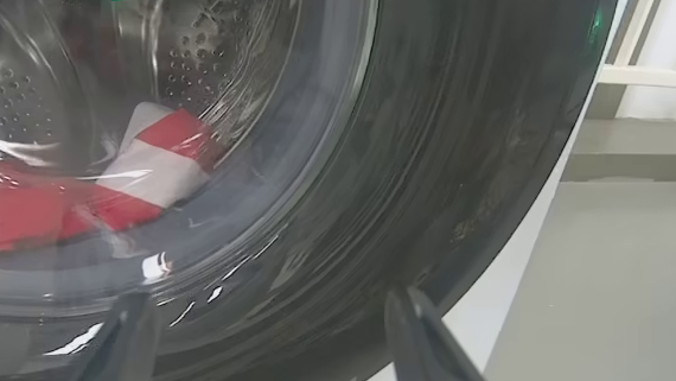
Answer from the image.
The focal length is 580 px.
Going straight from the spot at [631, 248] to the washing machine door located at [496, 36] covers 111.2 centimeters.
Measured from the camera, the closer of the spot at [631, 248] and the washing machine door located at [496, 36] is the washing machine door located at [496, 36].
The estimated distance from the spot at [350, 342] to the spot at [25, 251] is 19.7 centimeters.
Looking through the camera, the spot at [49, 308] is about 30.7 centimeters away.
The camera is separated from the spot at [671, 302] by 106.3 centimeters.
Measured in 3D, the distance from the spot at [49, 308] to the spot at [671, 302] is 107.5 centimeters.
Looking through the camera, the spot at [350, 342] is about 31.5 centimeters away.
